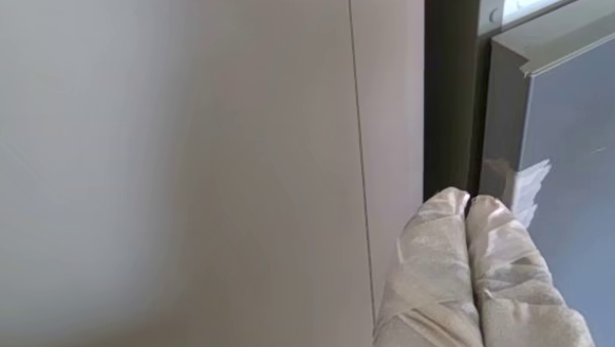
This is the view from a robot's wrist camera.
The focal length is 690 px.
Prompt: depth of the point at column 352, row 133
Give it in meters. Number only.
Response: 0.568

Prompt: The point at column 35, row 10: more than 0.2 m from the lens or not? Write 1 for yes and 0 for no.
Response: 1

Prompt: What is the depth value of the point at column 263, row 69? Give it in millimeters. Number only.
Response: 487

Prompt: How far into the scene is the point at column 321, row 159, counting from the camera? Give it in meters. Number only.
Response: 0.567

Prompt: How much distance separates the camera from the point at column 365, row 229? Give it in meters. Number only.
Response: 0.651

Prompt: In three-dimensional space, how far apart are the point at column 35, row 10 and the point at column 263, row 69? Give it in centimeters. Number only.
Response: 14.7

